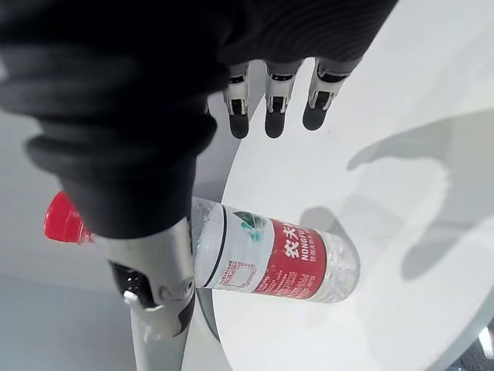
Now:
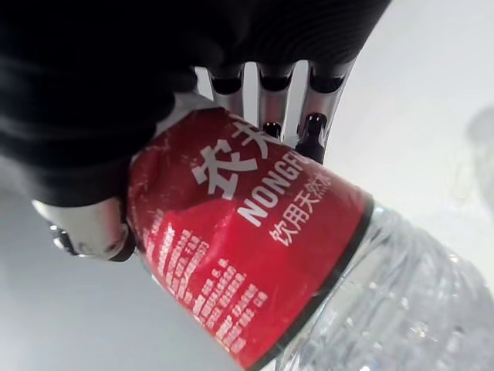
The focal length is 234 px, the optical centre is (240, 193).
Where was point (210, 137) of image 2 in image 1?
moved
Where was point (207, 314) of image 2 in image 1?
moved
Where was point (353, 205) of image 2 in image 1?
moved
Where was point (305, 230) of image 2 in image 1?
moved
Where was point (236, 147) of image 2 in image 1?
moved
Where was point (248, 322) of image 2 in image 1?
moved
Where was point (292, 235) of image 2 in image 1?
moved
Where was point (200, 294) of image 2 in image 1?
moved
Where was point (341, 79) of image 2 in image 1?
on the gripper
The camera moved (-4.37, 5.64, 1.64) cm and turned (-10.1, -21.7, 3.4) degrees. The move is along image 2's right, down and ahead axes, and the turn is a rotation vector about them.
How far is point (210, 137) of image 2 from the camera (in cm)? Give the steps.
Match in image 1: it moved, so can't triangulate
Depth ≈ 8.1 cm
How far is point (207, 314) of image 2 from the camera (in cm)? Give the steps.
Match in image 1: it moved, so can't triangulate
Depth ≈ 7.3 cm
